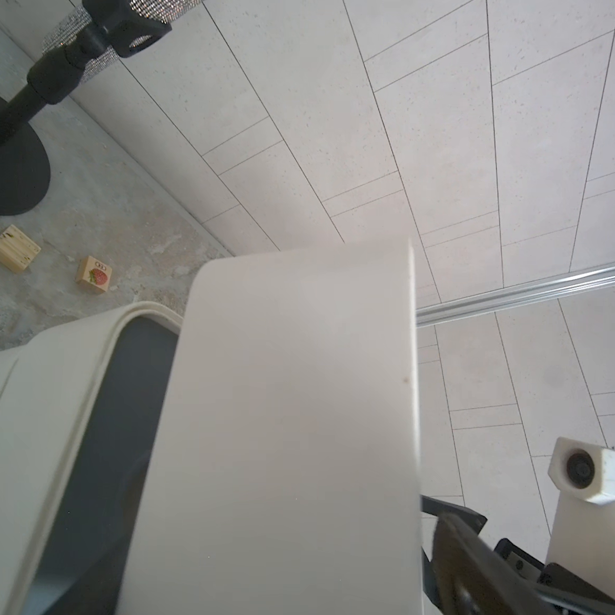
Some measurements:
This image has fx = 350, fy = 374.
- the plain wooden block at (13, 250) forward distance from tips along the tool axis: 255 millimetres
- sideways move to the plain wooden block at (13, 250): left 263 millimetres
